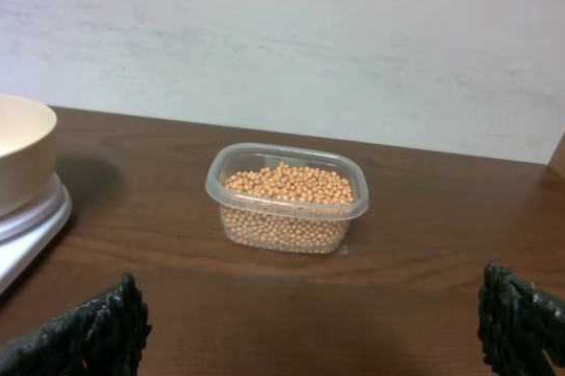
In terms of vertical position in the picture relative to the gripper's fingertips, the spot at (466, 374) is further down.
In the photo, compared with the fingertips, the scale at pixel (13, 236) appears higher.
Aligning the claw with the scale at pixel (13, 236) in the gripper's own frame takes 244 millimeters to the left and 84 millimeters down.
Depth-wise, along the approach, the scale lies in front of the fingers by 164 millimeters.
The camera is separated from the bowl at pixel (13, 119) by 334 millimeters.
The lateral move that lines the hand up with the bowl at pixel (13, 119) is 291 millimeters to the left.
